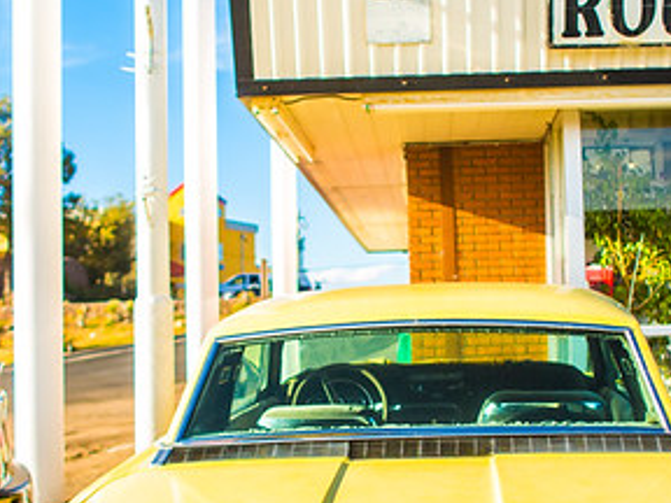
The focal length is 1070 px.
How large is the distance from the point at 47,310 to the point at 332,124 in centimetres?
334

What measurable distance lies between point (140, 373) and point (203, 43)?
3692 mm

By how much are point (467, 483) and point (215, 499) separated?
658mm

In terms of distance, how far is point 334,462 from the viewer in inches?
119

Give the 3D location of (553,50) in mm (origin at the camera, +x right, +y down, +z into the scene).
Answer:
(1637, -1501, 7935)

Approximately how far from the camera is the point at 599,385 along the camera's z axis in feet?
12.3

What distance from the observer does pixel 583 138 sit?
8837 mm

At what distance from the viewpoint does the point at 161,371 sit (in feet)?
27.4

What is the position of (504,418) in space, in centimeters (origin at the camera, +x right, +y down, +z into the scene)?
(55, 54, 342)

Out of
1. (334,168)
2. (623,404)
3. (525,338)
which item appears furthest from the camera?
(334,168)

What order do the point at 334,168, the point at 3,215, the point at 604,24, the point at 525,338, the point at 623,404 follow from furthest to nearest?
the point at 3,215 → the point at 334,168 → the point at 604,24 → the point at 525,338 → the point at 623,404

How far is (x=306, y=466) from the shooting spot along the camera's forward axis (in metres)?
2.98

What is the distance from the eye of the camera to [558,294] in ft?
13.1

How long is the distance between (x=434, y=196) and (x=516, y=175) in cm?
80

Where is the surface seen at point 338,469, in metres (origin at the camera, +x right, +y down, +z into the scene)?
(0.01, 0.61, 2.95)

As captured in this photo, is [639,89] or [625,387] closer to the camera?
[625,387]

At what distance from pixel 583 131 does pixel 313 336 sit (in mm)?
5847

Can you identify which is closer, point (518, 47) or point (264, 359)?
point (264, 359)

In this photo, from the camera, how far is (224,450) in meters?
3.18

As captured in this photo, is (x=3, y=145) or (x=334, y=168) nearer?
(x=334, y=168)

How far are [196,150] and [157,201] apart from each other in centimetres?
228

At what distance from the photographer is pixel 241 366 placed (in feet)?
11.9

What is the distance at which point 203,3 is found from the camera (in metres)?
10.3
